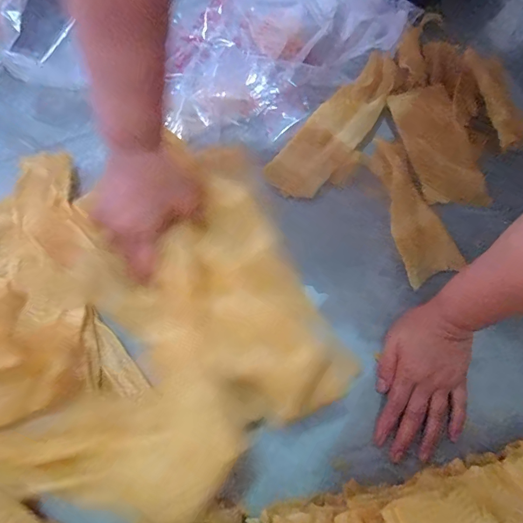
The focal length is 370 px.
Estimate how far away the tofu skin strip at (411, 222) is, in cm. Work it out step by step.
Edge pixels: (375, 138), (438, 273)
Real size ≈ 19.2 cm
Size in the image = √((438 − 375)² + (273 − 138)²) = 149 px
Depth = focal length × real size ÷ size in the image = 370 × 19.2 ÷ 149 = 47.7 cm
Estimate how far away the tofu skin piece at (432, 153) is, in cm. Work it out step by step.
Edge pixels: (419, 88), (467, 204)
Real size ≈ 17.2 cm
Size in the image = √((467 − 419)² + (204 − 88)²) = 126 px
Depth = focal length × real size ÷ size in the image = 370 × 17.2 ÷ 126 = 50.5 cm
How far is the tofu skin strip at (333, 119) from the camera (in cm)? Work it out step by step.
Edge pixels: (396, 65), (281, 194)
Real size ≈ 23.4 cm
Size in the image = √((396 − 281)² + (194 − 65)²) = 173 px
Depth = focal length × real size ÷ size in the image = 370 × 23.4 ÷ 173 = 50.0 cm
